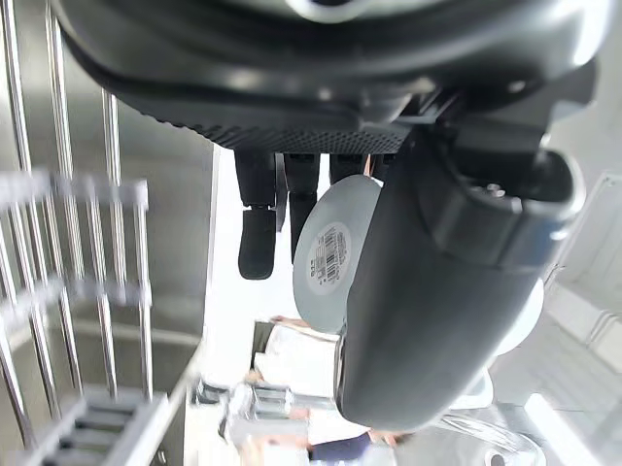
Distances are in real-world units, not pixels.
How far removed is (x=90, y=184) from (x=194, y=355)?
264mm

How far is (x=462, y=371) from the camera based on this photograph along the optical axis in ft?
0.195

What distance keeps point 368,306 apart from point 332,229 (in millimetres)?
52

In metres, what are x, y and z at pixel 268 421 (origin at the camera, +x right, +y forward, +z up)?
(-0.068, 0.360, -0.220)

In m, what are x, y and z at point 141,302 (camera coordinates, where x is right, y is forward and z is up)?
(-0.149, 0.237, -0.046)

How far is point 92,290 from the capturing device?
0.228 m

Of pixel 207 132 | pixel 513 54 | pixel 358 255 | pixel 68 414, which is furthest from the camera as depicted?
pixel 68 414

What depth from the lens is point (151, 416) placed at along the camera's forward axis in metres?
0.270

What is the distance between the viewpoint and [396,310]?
55 mm

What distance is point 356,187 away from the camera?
10.6 cm

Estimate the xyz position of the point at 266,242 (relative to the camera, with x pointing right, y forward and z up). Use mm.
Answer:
(-28, 141, 2)

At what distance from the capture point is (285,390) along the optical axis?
17.31 inches

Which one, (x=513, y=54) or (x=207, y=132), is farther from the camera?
(x=207, y=132)

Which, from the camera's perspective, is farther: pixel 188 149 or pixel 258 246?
pixel 188 149

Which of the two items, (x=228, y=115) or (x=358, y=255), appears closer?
(x=228, y=115)

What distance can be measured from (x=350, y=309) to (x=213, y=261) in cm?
33.1

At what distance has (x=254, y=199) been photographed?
13.6 centimetres

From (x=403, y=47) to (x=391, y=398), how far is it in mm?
69

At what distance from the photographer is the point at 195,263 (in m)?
0.358

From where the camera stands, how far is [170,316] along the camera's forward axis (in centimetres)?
37.8

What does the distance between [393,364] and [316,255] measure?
0.195 ft

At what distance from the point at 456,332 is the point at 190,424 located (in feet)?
1.527

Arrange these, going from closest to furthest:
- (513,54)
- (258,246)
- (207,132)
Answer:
(513,54), (207,132), (258,246)
